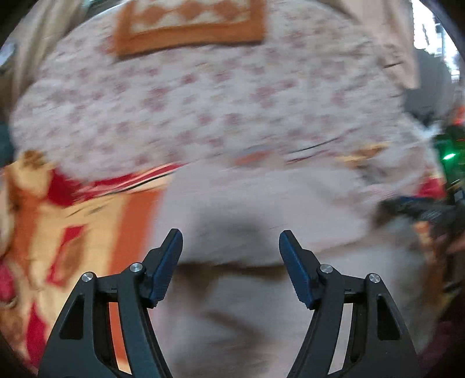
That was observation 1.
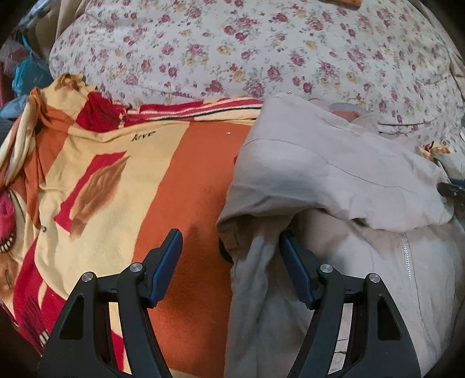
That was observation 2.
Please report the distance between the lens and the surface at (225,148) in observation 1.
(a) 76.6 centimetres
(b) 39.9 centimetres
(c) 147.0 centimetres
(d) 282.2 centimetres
(b) 39.9 centimetres
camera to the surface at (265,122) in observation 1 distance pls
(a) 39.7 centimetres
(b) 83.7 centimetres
(a) 39.7 centimetres
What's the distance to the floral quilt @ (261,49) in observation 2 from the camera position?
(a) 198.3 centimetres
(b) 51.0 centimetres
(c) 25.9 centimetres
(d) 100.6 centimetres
(c) 25.9 centimetres
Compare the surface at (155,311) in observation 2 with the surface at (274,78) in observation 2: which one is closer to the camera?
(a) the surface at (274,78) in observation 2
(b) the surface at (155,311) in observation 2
(b) the surface at (155,311) in observation 2
